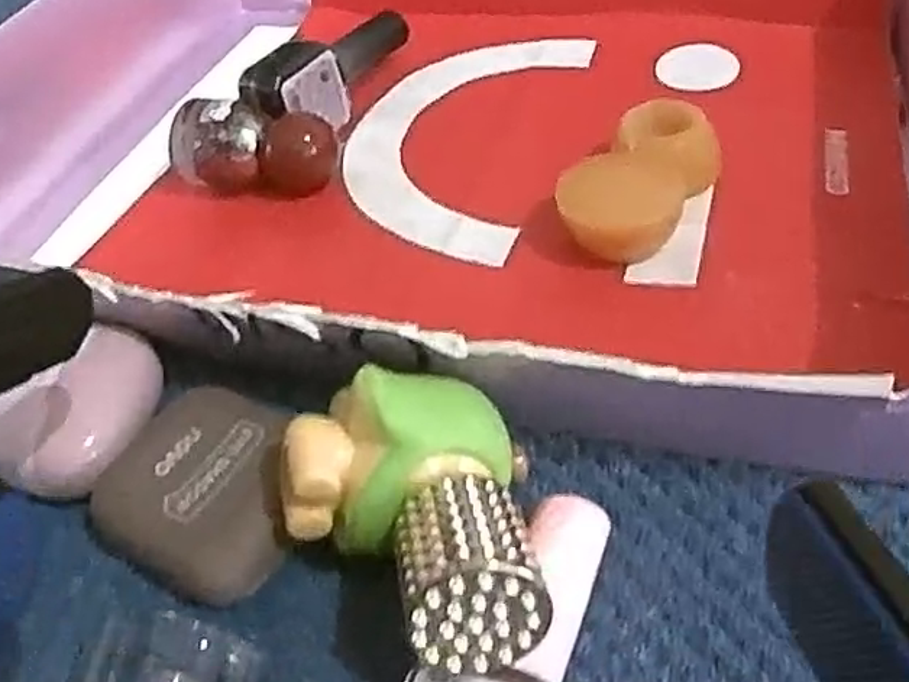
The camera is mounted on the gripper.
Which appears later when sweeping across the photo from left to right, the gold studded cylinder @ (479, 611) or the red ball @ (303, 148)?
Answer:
the gold studded cylinder
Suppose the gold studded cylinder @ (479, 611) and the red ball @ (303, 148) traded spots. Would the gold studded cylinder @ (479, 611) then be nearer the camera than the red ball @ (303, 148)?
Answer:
no
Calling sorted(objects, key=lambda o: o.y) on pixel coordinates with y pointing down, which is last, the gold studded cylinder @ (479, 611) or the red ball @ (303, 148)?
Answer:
the gold studded cylinder
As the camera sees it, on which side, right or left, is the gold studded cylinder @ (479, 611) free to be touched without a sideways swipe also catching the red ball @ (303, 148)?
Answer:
right
